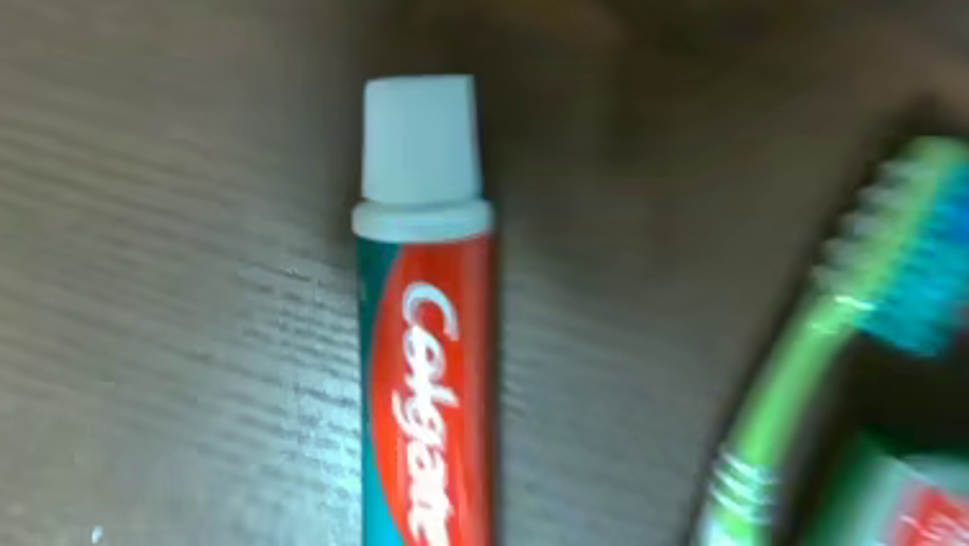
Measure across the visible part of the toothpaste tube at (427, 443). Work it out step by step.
Physical span ≈ 2.1 cm
Edge pixels: (363, 443), (489, 443)
Apparent span = 489 − 363 = 126 px
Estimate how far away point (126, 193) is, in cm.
15.0
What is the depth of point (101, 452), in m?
0.168
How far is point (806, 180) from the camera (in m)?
0.131
